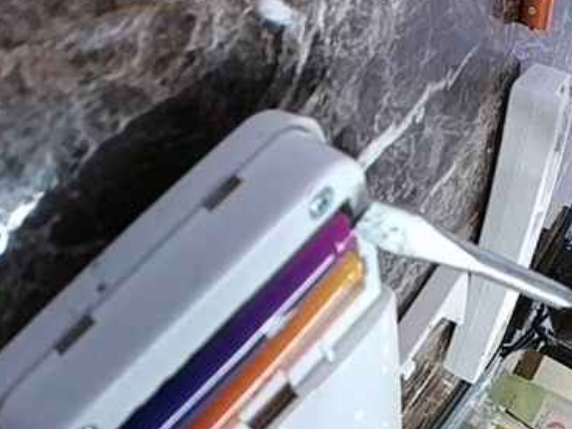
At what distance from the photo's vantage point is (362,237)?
69 millimetres

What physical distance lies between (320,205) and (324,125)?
0.032 m

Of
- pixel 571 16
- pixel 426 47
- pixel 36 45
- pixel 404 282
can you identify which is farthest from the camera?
pixel 571 16

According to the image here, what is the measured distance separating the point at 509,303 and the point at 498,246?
40mm

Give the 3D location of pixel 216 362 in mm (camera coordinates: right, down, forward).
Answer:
(-7, 16, 57)

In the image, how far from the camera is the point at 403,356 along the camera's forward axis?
16.0 centimetres

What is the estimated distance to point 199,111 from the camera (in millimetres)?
64

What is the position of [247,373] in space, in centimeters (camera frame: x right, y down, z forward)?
(-0.4, 1.9, 6.3)

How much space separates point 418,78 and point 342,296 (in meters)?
0.060

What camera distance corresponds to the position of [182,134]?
0.063 meters

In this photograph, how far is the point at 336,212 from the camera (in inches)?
2.43

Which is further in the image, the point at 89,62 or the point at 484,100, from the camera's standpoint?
the point at 484,100

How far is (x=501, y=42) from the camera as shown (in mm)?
154

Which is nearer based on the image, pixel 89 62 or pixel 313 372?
pixel 89 62

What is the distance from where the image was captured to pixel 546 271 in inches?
21.77

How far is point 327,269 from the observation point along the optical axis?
2.59 inches

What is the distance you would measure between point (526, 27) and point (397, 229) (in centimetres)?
14.5

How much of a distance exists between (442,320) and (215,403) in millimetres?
176

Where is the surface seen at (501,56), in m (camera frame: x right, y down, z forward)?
(0.070, -0.051, 0.158)

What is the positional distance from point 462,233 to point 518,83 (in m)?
0.057

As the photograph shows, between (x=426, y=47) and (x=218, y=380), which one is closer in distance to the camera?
(x=218, y=380)

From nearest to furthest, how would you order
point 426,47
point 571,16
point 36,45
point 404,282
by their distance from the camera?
1. point 36,45
2. point 426,47
3. point 404,282
4. point 571,16

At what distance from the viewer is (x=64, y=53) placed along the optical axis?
0.047m
